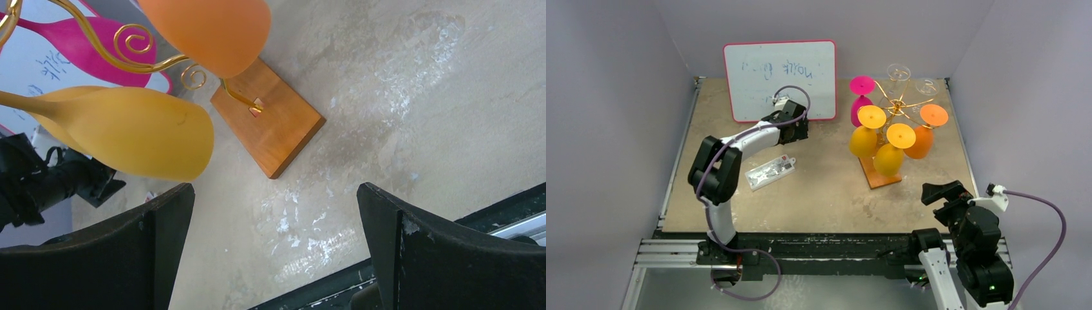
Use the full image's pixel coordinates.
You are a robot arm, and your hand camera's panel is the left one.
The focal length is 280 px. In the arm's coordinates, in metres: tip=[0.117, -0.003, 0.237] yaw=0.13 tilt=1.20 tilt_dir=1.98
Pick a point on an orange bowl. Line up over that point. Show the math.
Orange bowl: at (206, 29)
Where the gripper would land: (387, 206)
Error right in the picture ≈ -0.070 m
Error up in the picture ≈ 0.129 m
Picture right, in the arm's axes = (cos(yaw), sin(yaw)) = (cos(0.13), sin(0.13)) = (0.992, 0.130)
Picture up, in the arm's axes = (-sin(yaw), cos(yaw)) = (-0.130, 0.992)
Move = error right × picture right + error up × picture up = -0.070 × (0.992, 0.130) + 0.129 × (-0.130, 0.992) = (-0.086, 0.119) m
Target = tip + move = (0.117, -0.003) + (-0.086, 0.119) = (0.031, 0.116) m
Length of the move = √((-0.086)² + 0.119²) = 0.147 m
Lined up before the move (within 0.02 m)? 0.147 ≥ 0.02, so no
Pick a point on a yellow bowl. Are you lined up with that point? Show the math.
Yellow bowl: at (129, 132)
Where the gripper would land: (387, 206)
Error right in the picture ≈ -0.122 m
Error up in the picture ≈ 0.047 m
Picture right, in the arm's axes = (cos(yaw), sin(yaw)) = (cos(0.13), sin(0.13)) = (0.992, 0.130)
Picture up, in the arm's axes = (-sin(yaw), cos(yaw)) = (-0.130, 0.992)
Move = error right × picture right + error up × picture up = -0.122 × (0.992, 0.130) + 0.047 × (-0.130, 0.992) = (-0.127, 0.031) m
Target = tip + move = (0.117, -0.003) + (-0.127, 0.031) = (-0.010, 0.028) m
Length of the move = √((-0.127)² + 0.031²) = 0.131 m
Lined up (within 0.02 m)? 0.131 ≥ 0.02, so no
